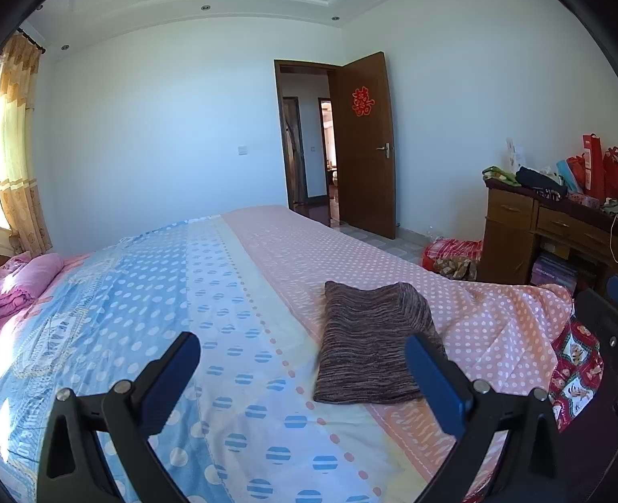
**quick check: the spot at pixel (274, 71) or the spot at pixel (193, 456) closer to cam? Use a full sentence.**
Between the spot at pixel (274, 71) and the spot at pixel (193, 456), the one more in the foreground is the spot at pixel (193, 456).

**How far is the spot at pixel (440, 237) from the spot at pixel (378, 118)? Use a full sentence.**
Going straight from the spot at pixel (440, 237) to the spot at pixel (378, 118) covers 1.33 m.

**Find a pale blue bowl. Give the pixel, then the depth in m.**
This photo doesn't show any pale blue bowl.

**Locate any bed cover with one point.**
(292, 251)

